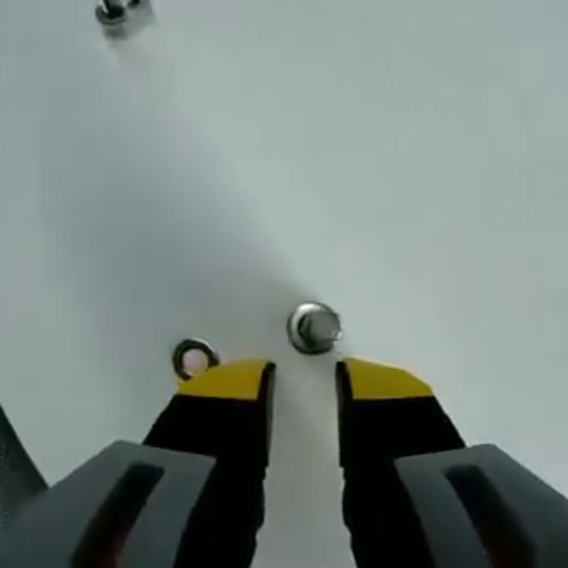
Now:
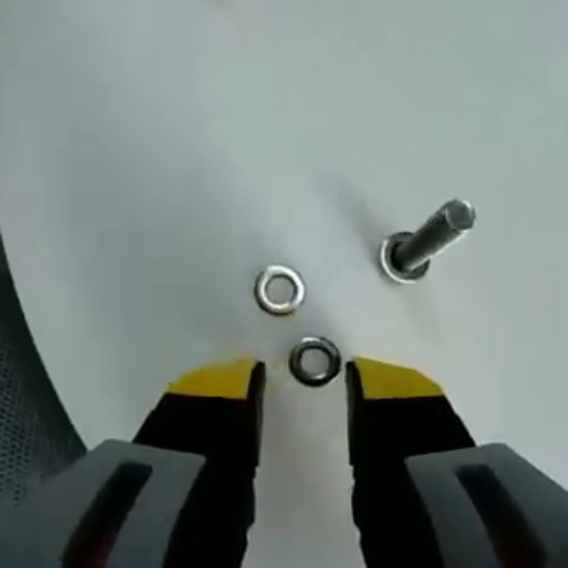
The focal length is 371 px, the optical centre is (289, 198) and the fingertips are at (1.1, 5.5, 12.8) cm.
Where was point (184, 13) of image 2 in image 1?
[105, 64]
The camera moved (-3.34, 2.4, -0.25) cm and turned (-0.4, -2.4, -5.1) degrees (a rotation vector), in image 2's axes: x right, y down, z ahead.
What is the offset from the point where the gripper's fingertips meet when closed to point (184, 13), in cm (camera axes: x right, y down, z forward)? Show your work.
Match in image 1: (105, 64)
Lens distortion: too large to triangulate
Depth by eye ≈ 19.5 cm
Right of the camera ≈ -6.3 cm
Down from the camera ≈ -11.0 cm
Offset = (right, down, depth) − fingertips = (-6.3, -11.0, 19.5) − (1.1, 5.5, 12.8) = (-7.4, -16.5, 6.7) cm
Between the fingers? no
